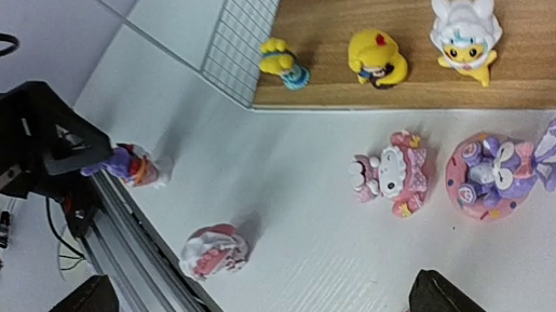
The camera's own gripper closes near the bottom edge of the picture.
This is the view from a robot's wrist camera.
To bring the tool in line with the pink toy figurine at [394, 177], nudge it right.
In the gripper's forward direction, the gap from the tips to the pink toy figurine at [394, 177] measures 13.1cm.
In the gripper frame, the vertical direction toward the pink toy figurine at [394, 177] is down.
